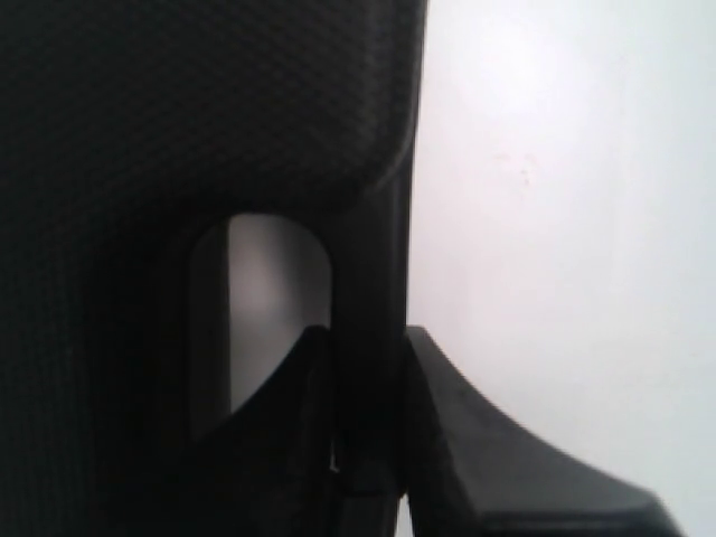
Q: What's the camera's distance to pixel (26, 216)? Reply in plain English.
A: The distance between the lens and pixel (26, 216) is 8.0 centimetres.
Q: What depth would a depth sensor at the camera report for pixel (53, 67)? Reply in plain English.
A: As far as I can tell, pixel (53, 67) is 7.6 centimetres from the camera.
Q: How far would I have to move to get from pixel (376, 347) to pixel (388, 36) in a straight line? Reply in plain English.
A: Measured in 3D, the distance from pixel (376, 347) to pixel (388, 36) is 5.1 centimetres.
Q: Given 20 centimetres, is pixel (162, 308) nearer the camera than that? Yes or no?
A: Yes.
